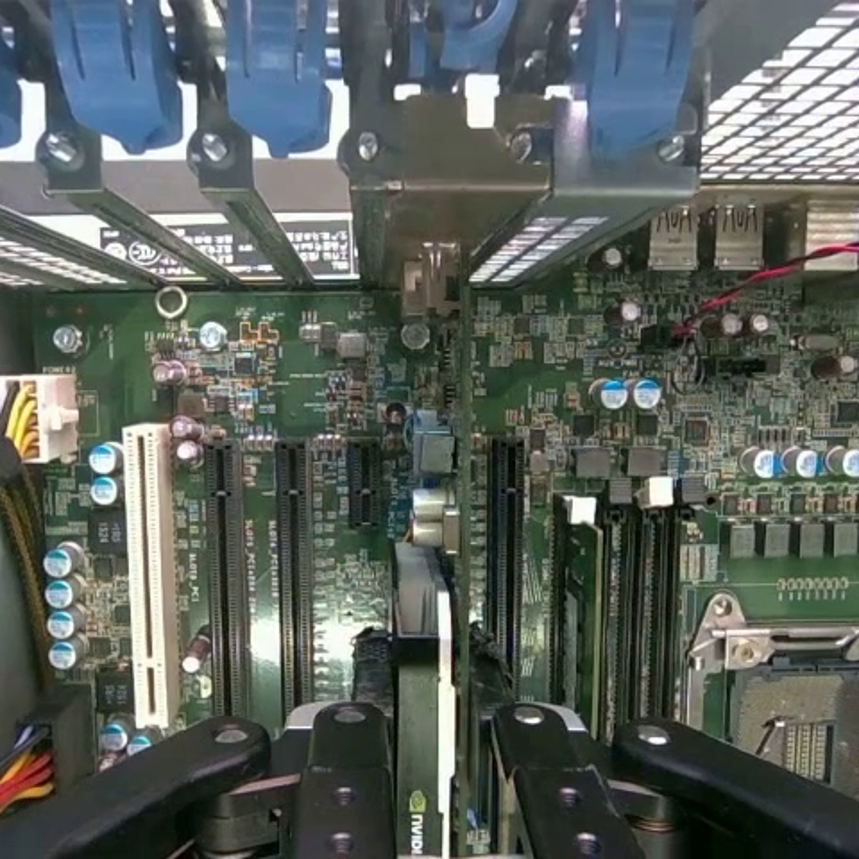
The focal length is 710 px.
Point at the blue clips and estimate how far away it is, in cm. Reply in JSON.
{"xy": [278, 70], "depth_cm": 7.9}
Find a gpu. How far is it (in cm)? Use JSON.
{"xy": [421, 718], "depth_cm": 12.6}
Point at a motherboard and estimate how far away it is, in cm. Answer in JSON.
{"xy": [351, 410], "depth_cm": 20.5}
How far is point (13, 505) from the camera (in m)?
0.196
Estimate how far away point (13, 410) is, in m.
0.177
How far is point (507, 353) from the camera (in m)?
0.205
